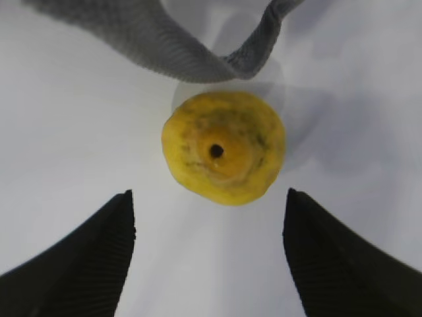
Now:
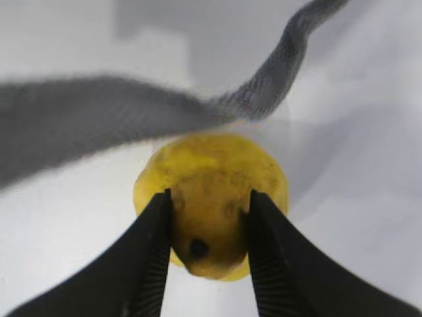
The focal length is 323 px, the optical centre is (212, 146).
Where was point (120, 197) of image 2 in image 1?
[145, 157]
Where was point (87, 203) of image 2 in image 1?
[119, 162]
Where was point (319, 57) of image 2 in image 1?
[300, 42]
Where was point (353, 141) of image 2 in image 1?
[329, 110]
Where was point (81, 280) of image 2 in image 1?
on the gripper
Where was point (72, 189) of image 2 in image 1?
[107, 150]
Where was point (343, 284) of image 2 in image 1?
on the gripper
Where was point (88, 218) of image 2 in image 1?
[120, 174]
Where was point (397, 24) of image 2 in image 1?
[361, 15]
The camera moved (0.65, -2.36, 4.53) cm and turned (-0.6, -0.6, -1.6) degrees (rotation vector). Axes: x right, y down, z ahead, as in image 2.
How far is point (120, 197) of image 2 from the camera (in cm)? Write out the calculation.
Match in image 1: (145, 157)
Lens distortion: small
Without the rotation = (145, 157) rotated by (0.6, 0.6, 1.6) degrees = (148, 152)
Disparity in y = 152 - 197 = -45 px
Pixels from centre = 152 - 146 = 6 px
Depth = (focal length * move down - pixels from centre * move ahead) / disparity = (323 * (-2.36) - 6 * 4.53) / (-45) = (-762.28 - 27.18) / (-45) = -789.46 / (-45) = 17.5 cm
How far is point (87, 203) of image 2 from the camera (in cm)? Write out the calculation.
Match in image 1: (119, 162)
Lens distortion: small
Without the rotation = (119, 162) rotated by (0.6, 0.6, 1.6) degrees = (122, 156)
Disparity in y = 156 - 203 = -47 px
Pixels from centre = 156 - 146 = 10 px
Depth = (focal length * move down - pixels from centre * move ahead) / disparity = (323 * (-2.36) - 10 * 4.53) / (-47) = (-762.28 - 45.3) / (-47) = -807.58 / (-47) = 17.2 cm
